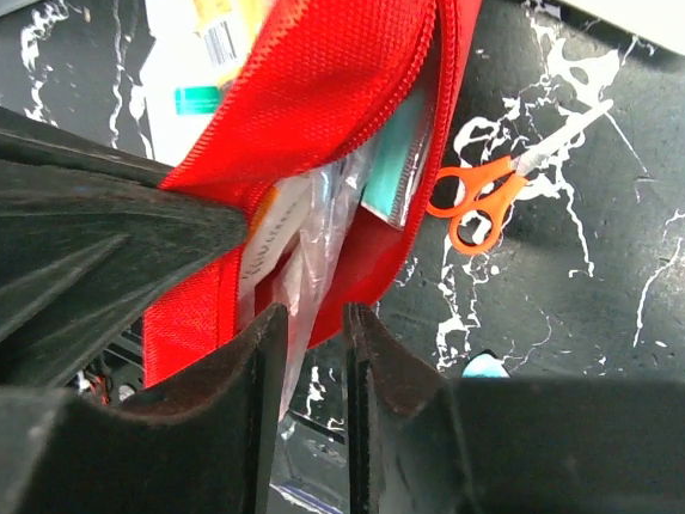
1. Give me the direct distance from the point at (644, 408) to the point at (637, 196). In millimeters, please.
approximately 200 millimeters
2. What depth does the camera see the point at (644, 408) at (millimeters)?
approximately 33 millimeters
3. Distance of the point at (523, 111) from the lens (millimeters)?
approximately 209 millimeters
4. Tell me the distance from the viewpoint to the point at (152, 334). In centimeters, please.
approximately 15.6 centimeters
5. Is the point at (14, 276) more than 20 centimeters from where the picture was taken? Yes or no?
no
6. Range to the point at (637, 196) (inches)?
approximately 7.9 inches
